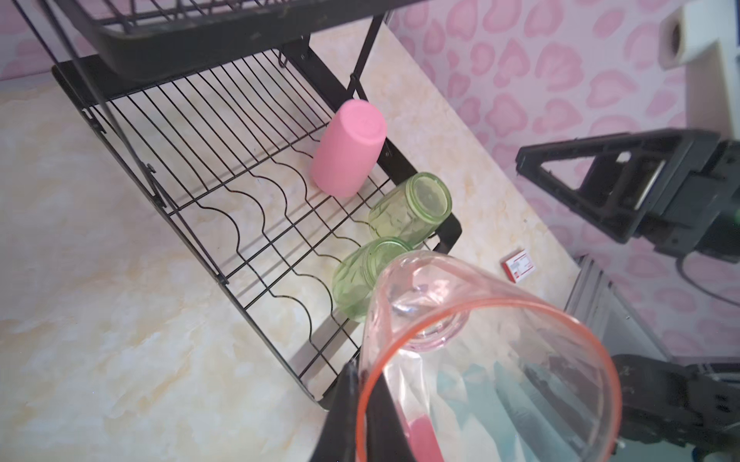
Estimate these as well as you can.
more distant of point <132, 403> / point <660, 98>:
Point <660, 98>
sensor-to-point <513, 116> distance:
573 mm
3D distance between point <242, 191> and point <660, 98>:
664 mm
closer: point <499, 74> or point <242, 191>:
Point <242, 191>
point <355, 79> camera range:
352 mm
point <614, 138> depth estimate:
161 mm
